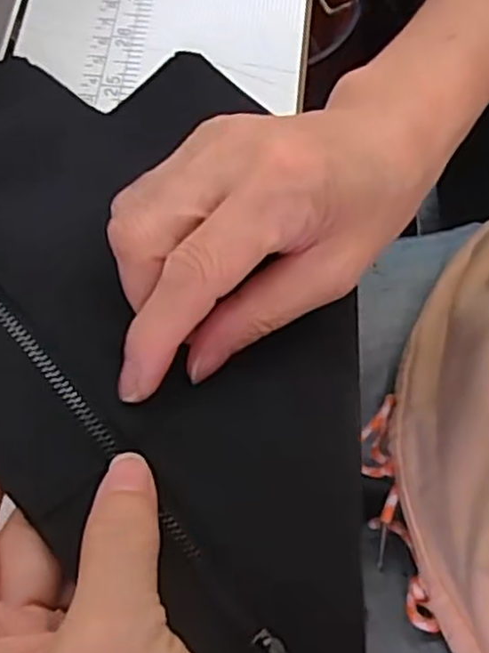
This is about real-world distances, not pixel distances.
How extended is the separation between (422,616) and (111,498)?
0.770 feet

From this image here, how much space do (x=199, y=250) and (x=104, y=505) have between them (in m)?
0.072

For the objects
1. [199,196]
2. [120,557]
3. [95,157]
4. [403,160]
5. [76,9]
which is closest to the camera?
[120,557]

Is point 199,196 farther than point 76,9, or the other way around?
point 76,9

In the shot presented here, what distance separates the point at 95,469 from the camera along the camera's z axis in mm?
207

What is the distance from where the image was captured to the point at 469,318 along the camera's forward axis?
1.027 feet

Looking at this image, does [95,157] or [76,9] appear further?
[76,9]

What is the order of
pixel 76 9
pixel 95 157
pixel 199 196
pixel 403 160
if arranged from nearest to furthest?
pixel 199 196, pixel 403 160, pixel 95 157, pixel 76 9

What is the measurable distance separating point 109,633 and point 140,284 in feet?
0.299

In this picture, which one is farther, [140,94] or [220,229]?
[140,94]

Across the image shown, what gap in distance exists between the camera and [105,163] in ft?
0.875

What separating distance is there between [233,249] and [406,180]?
2.78 inches

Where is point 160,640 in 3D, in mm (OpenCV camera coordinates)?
(-18, 68, 163)

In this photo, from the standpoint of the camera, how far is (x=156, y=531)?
0.611 feet

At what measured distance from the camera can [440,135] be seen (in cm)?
24.3

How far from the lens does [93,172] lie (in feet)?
0.865

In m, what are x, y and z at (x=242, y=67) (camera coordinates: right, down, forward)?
(-0.001, -0.107, 0.285)

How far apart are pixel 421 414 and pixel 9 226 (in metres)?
0.228

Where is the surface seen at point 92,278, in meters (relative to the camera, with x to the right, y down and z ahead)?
(-0.050, -0.016, 0.233)

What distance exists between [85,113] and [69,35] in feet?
0.138

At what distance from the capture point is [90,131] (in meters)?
0.273

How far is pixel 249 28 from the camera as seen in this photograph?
288mm

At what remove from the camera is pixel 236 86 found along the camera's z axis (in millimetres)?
281
